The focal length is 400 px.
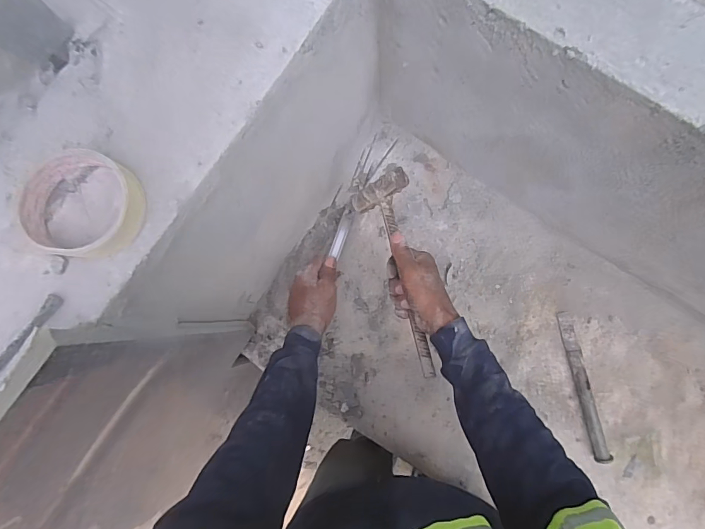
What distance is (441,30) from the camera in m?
0.41

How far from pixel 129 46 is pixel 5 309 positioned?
243mm

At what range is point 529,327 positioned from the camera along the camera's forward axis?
2.139 ft

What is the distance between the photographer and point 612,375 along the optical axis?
24.59 inches

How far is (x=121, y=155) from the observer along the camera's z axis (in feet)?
1.19

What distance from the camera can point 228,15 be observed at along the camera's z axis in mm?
376

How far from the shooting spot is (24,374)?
281mm

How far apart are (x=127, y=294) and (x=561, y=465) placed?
1.418 feet

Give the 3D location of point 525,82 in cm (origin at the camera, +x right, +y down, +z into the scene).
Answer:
(18.3, -19.1, 40.1)

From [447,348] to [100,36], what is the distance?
45.7cm

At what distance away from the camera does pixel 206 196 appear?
370mm

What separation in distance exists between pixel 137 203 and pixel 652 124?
46.2cm

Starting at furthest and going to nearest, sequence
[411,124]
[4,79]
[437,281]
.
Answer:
[411,124]
[437,281]
[4,79]

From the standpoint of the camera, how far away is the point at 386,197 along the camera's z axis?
21.41 inches

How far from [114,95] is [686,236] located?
632 millimetres

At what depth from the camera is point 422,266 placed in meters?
0.50

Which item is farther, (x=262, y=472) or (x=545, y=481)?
(x=262, y=472)

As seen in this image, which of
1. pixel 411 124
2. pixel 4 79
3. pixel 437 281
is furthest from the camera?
pixel 411 124

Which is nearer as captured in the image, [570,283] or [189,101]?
[189,101]

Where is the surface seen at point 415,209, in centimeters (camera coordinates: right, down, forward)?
(11.2, -9.5, 67.9)

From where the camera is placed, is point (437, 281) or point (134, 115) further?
point (437, 281)

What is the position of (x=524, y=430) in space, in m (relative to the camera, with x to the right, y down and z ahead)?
(0.181, 0.174, 0.401)

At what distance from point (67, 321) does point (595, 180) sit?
1.832 feet
